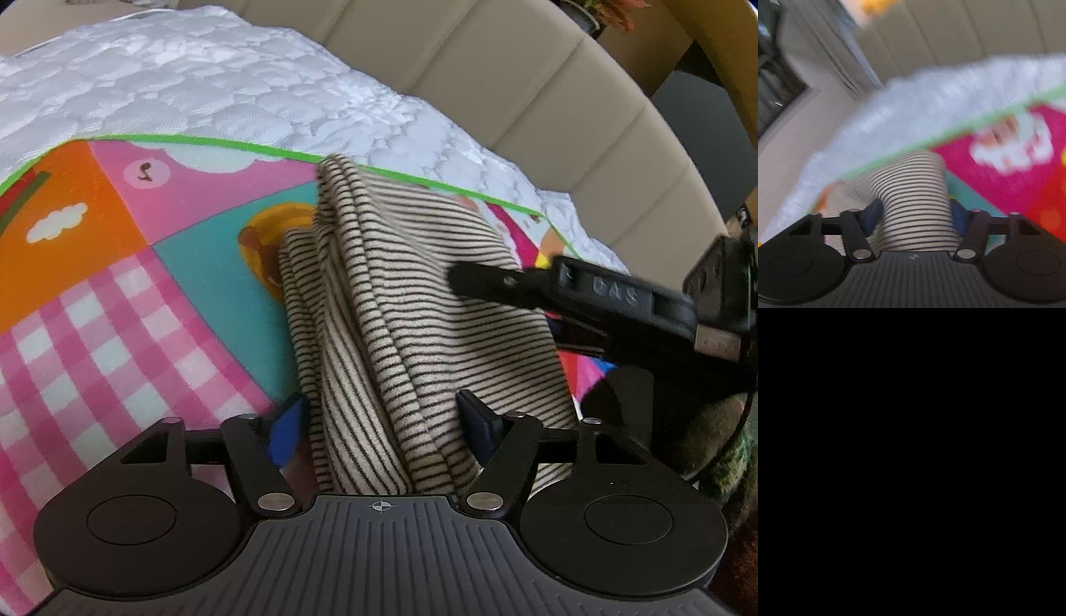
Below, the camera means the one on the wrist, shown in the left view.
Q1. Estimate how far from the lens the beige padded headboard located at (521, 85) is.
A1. The beige padded headboard located at (521, 85) appears at a camera distance of 49.8 centimeters.

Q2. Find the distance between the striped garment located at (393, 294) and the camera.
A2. In camera coordinates, the striped garment located at (393, 294) has a depth of 13.6 centimeters.

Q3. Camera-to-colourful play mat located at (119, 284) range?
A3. From the lens, the colourful play mat located at (119, 284) is about 13.2 centimeters away.

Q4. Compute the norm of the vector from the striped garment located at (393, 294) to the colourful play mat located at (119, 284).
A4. The direct distance between the striped garment located at (393, 294) and the colourful play mat located at (119, 284) works out to 12.7 centimeters.

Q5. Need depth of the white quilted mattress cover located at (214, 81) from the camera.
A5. The depth of the white quilted mattress cover located at (214, 81) is 28.0 centimeters.

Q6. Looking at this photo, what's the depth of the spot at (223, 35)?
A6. Judging by eye, the spot at (223, 35) is 36.0 centimeters from the camera.

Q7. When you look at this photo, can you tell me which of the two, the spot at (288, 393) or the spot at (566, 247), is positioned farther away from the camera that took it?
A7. Of the spot at (288, 393) and the spot at (566, 247), the one with the larger depth is the spot at (566, 247).

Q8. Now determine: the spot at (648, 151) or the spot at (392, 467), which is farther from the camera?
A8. Comparing the spot at (648, 151) with the spot at (392, 467), the object at greater depth is the spot at (648, 151).

